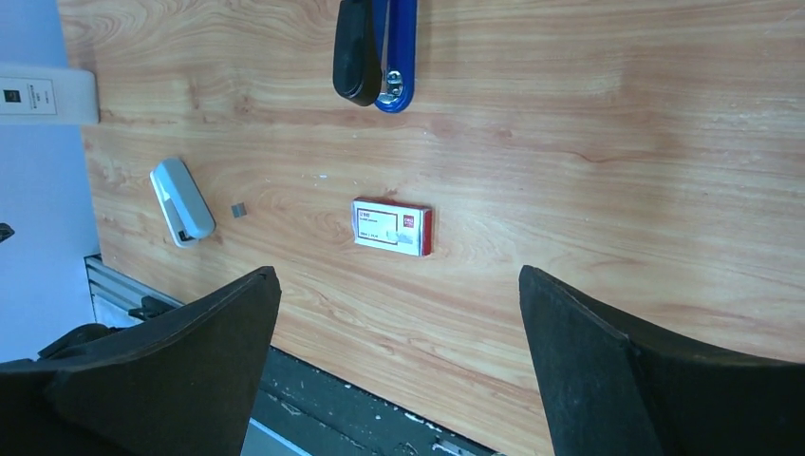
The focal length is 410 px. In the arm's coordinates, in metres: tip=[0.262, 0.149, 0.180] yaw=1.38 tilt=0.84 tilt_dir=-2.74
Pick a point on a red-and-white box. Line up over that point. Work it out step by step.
Red-and-white box: at (392, 225)
Where the gripper would land: (519, 208)
Offset right in the image ≈ -0.101 m
Offset up in the image ≈ -0.021 m
Image right, in the arm's axes = (cos(yaw), sin(yaw)) = (cos(1.38), sin(1.38)) = (0.190, 0.982)
Image up, in the arm's axes = (-sin(yaw), cos(yaw)) = (-0.982, 0.190)
Move = offset right * image right + offset up * image up = -0.101 * (0.190, 0.982) + (-0.021) * (-0.982, 0.190) = (0.001, -0.103) m
Target = tip + move = (0.262, 0.149) + (0.001, -0.103) = (0.263, 0.046) m
Length of the move = sqrt(0.001^2 + (-0.103)^2) = 0.103 m
Lined up before moving (within 0.02 m)? 0.103 >= 0.02, so no
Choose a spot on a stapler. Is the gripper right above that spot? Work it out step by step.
Stapler: at (376, 28)
Where the gripper would land: (519, 208)
Offset right in the image ≈ -0.086 m
Offset up in the image ≈ 0.121 m
Image right, in the arm's axes = (cos(yaw), sin(yaw)) = (cos(1.38), sin(1.38)) = (0.190, 0.982)
Image up, in the arm's axes = (-sin(yaw), cos(yaw)) = (-0.982, 0.190)
Move = offset right * image right + offset up * image up = -0.086 * (0.190, 0.982) + 0.121 * (-0.982, 0.190) = (-0.135, -0.061) m
Target = tip + move = (0.262, 0.149) + (-0.135, -0.061) = (0.127, 0.088) m
Length of the move = sqrt((-0.135)^2 + (-0.061)^2) = 0.148 m
Lined up (within 0.02 m)? 0.148 >= 0.02, so no
